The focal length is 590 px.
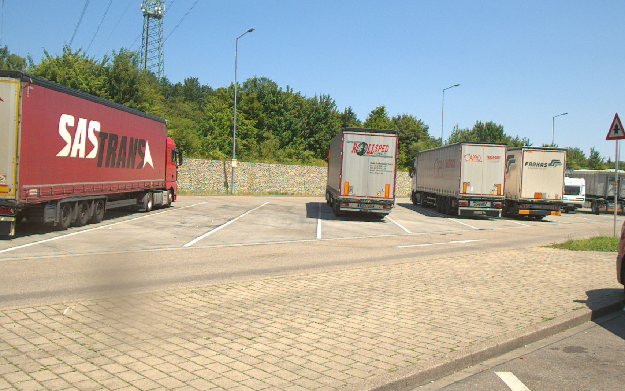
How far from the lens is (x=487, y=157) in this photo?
31774mm

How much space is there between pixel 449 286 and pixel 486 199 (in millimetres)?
25894

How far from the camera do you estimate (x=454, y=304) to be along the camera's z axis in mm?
7465

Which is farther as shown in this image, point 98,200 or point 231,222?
point 231,222

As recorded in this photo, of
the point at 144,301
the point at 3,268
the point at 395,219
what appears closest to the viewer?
the point at 144,301

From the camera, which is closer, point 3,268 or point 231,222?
point 3,268

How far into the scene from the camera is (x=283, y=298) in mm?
7529

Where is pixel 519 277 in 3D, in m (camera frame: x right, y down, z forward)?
(3.46, 1.31, 9.78)

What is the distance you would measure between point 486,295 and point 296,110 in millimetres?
52475

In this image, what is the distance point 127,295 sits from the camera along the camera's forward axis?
23.9 ft

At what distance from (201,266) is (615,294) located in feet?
23.7

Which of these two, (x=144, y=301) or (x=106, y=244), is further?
(x=106, y=244)

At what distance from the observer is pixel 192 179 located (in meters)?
46.3

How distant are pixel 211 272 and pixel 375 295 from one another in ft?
11.9

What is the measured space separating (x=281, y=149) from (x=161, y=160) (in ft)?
93.7

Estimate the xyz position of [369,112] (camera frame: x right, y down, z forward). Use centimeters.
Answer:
(690, -949, 7050)

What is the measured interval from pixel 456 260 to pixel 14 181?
10.9 metres

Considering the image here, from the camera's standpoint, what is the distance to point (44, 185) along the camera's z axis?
16148 millimetres

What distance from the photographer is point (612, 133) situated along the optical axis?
55.7 feet

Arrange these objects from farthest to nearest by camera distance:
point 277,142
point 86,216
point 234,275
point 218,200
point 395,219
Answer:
1. point 277,142
2. point 218,200
3. point 395,219
4. point 86,216
5. point 234,275

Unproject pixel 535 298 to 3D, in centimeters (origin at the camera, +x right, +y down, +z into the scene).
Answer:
(303, 134, 795)

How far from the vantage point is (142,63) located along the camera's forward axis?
47.9 meters

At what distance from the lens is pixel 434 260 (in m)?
11.6
